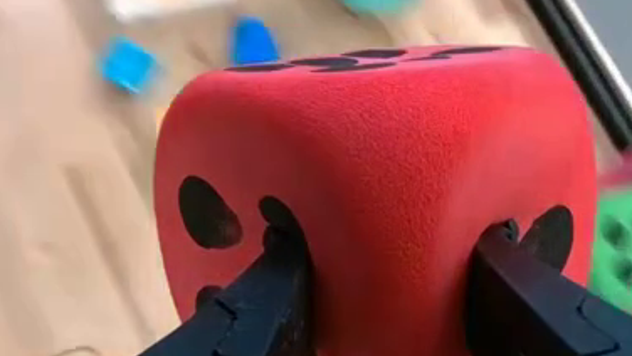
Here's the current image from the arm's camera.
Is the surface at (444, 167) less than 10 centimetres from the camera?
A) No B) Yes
B
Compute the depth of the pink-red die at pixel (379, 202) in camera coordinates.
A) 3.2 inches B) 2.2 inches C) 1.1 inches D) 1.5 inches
A
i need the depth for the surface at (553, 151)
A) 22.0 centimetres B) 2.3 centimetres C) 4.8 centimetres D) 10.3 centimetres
D
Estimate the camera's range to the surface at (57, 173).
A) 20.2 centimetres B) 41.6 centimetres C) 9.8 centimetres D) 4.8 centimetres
B
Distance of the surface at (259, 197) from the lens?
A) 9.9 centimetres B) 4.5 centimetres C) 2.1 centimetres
A
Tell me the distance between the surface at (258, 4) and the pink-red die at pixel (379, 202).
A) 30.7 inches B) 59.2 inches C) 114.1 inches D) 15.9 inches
D
